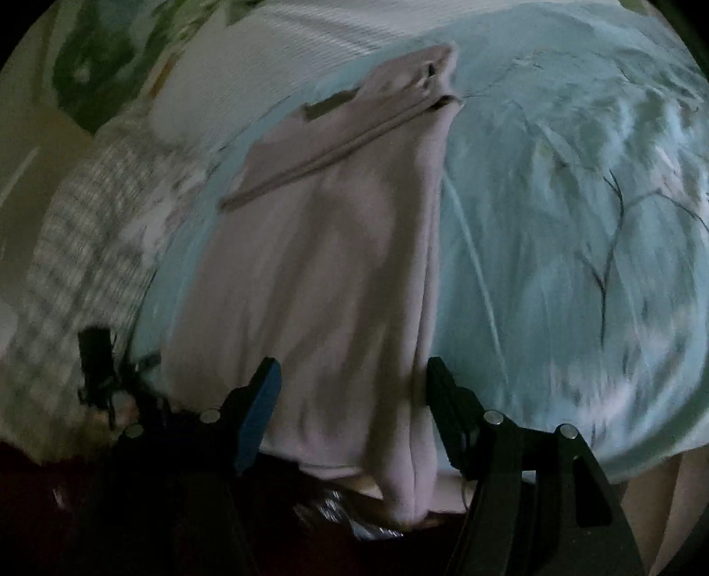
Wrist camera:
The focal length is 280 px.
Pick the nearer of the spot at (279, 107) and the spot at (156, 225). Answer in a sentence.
Between the spot at (156, 225) and the spot at (279, 107), the nearer to the camera turns out to be the spot at (279, 107).
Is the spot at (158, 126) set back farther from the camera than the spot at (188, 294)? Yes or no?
yes
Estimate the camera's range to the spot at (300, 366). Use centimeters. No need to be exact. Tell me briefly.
The spot at (300, 366) is at a depth of 16 cm.
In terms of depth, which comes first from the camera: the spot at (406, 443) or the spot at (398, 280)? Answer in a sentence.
Comparing the spot at (406, 443) and the spot at (398, 280), the smaller distance from the camera belongs to the spot at (406, 443).
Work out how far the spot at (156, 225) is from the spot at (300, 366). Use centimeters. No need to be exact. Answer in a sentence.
The segment joining the spot at (156, 225) and the spot at (300, 366) has a length of 78 cm.
